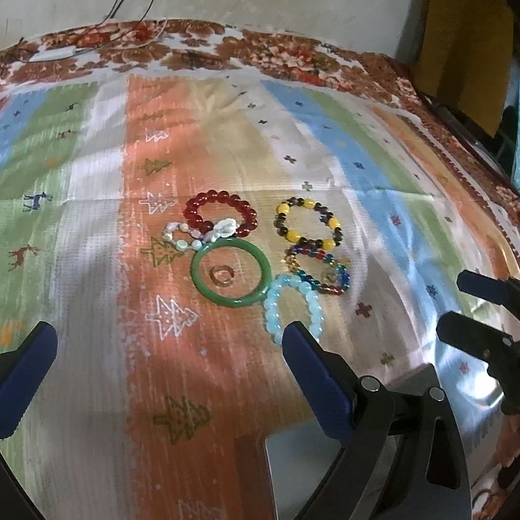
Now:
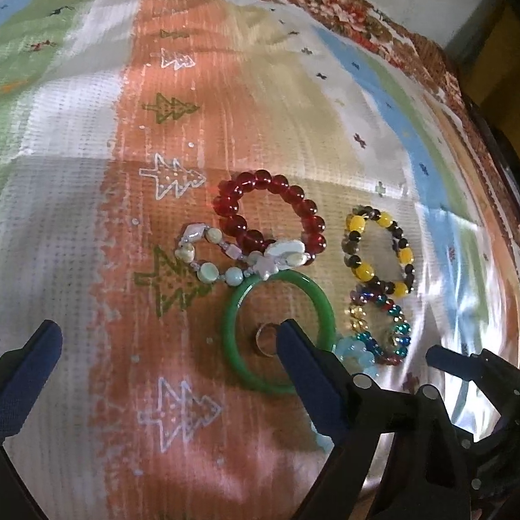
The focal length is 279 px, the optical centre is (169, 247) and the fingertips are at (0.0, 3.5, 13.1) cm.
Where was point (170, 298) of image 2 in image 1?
[160, 258]
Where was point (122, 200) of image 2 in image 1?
[130, 216]
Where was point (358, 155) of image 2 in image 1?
[287, 169]
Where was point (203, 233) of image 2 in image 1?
[177, 226]
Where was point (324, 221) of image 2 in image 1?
[255, 211]
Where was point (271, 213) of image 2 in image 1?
[220, 213]
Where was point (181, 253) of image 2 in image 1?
[165, 236]
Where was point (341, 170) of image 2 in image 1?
[271, 180]
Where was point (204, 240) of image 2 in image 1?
[178, 230]
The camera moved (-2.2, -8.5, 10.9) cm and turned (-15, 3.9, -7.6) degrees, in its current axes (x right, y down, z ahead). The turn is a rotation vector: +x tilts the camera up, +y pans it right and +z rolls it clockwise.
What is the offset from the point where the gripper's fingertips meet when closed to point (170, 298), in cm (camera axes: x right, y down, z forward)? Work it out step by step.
In image 1: (160, 258)
Lens distortion: small
Without the rotation = (160, 258) rotated by (15, -3.9, 7.6) degrees = (144, 181)
Shift in y = 181 - 298 = -117 px
Pixels from centre = 181 - 247 = -66 px
Depth = (focal length × move down - pixels from centre × move ahead) / shift = (279 × (-8.5) - (-66) × 10.9) / (-117) = (-2371.5 - (-719.4)) / (-117) = -1652.1 / (-117) = 14.1 cm
Right of the camera = (x - centre x) × depth / focal length = (170 - 169) × 14.1 / 279 = 0.1 cm
Down from the camera = (y - centre y) × depth / focal length = (298 - 247) × 14.1 / 279 = 2.6 cm
From the fingertips = (right, down, depth) - fingertips = (0.1, 2.6, 14.1) - (0.0, 3.5, 13.1) = (0.1, -0.9, 1.0) cm
Between the fingers? maybe
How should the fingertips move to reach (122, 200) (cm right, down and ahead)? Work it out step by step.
In image 1: (130, 216)
Lens distortion: small
Without the rotation = (130, 216) rotated by (15, -3.9, 7.6) degrees = (117, 131)
Shift in y = 131 - 200 = -69 px
Pixels from centre = 131 - 247 = -116 px
Depth = (focal length × move down - pixels from centre × move ahead) / shift = (279 × (-8.5) - (-116) × 10.9) / (-69) = (-2371.5 - (-1264.4)) / (-69) = -1107.1 / (-69) = 16.0 cm
Right of the camera = (x - centre x) × depth / focal length = (122 - 169) × 16.0 / 279 = -2.7 cm
Down from the camera = (y - centre y) × depth / focal length = (200 - 247) × 16.0 / 279 = -2.7 cm
From the fingertips = (right, down, depth) - fingertips = (-2.7, -2.7, 16.0) - (0.0, 3.5, 13.1) = (-2.7, -6.2, 2.9) cm
Between the fingers? no
